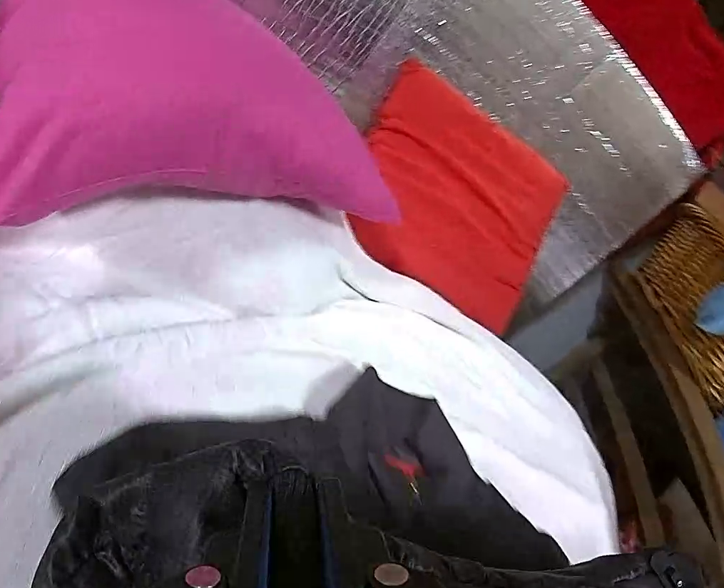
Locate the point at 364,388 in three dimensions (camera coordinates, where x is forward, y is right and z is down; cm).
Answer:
(38.9, 0.3, 8.4)

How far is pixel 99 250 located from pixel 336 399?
258mm

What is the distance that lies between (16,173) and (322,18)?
68.9 centimetres

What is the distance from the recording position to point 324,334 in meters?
0.453

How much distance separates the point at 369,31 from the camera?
2.415ft

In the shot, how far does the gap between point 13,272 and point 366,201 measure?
0.353 metres

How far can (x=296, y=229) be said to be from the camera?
47.0cm

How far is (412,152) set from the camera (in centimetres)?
74.3

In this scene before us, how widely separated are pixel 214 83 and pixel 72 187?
0.133 metres

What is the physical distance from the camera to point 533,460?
56.2 cm

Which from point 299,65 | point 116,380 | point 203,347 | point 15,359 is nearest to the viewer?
point 15,359

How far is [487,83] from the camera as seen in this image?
2.599 ft

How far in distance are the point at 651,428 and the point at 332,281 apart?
3.045ft

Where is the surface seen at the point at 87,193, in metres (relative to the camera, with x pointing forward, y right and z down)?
(0.271, -0.195, -0.084)

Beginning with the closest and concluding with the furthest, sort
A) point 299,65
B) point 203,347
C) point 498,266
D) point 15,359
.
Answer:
1. point 15,359
2. point 203,347
3. point 299,65
4. point 498,266

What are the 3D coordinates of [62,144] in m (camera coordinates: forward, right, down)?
(0.231, -0.191, -0.112)

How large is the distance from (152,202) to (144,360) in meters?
0.165

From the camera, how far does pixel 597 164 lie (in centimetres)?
86.3

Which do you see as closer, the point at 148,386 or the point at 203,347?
the point at 148,386

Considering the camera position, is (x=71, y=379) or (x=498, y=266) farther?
(x=498, y=266)

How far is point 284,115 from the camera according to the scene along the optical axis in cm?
35.6

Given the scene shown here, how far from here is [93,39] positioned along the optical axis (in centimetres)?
24.3

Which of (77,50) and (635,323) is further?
(635,323)
